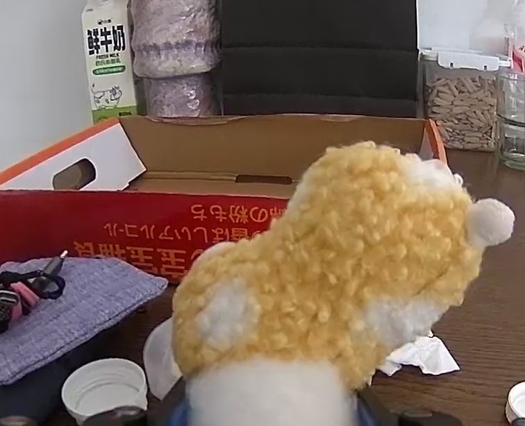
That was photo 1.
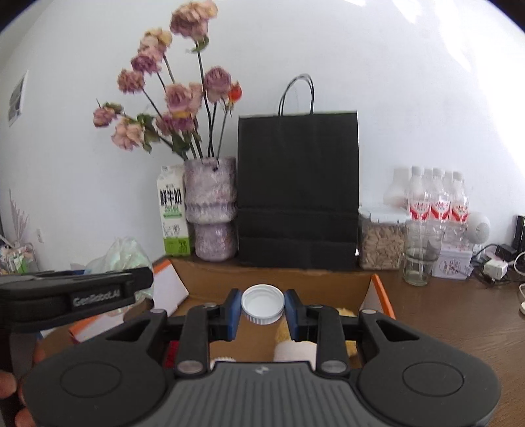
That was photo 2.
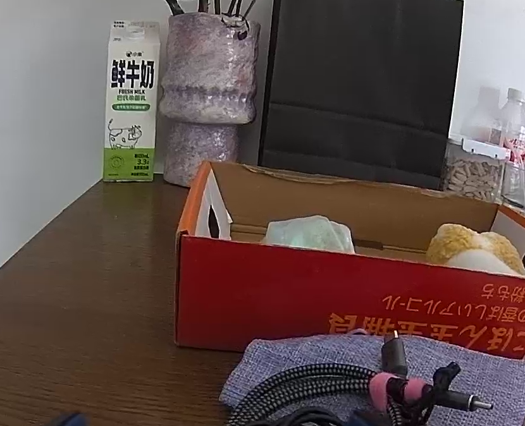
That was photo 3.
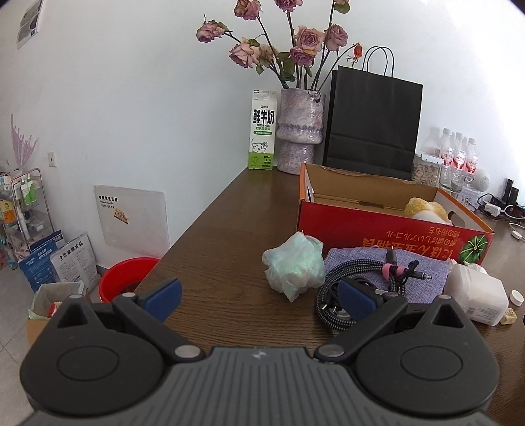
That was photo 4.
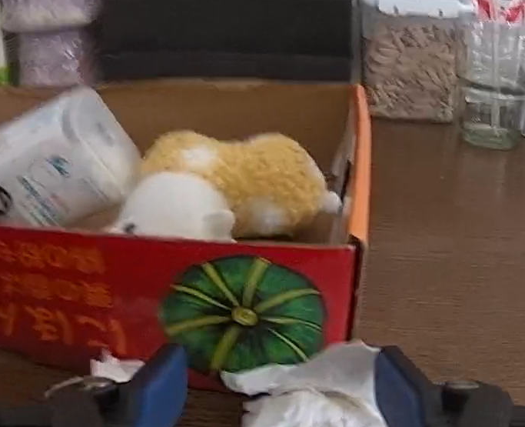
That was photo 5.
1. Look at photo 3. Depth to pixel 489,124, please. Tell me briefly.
That's 0.741m.
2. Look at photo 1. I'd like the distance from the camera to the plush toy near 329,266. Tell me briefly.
I'd say 0.112m.
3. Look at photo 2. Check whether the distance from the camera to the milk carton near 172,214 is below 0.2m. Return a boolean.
False
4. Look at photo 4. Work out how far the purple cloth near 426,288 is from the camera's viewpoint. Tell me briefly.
Its depth is about 0.195m.
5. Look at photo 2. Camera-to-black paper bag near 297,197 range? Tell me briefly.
0.487m.
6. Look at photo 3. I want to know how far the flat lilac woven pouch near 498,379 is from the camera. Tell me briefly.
Looks like 0.194m.
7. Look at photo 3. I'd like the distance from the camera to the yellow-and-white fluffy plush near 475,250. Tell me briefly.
I'd say 0.365m.
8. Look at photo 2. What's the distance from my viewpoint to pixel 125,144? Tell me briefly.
Approximately 0.433m.
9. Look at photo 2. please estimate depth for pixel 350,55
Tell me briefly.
Roughly 0.450m from the viewpoint.
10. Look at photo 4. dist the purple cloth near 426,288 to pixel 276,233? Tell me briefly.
Straight line: 0.226m.
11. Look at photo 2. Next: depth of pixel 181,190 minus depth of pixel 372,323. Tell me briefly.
About 0.494m.
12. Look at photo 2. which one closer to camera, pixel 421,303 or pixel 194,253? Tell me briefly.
It's pixel 421,303.
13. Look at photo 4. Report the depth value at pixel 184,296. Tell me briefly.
Pixel 184,296 sits about 0.232m away.
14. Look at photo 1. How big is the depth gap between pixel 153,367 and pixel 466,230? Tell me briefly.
0.104m.
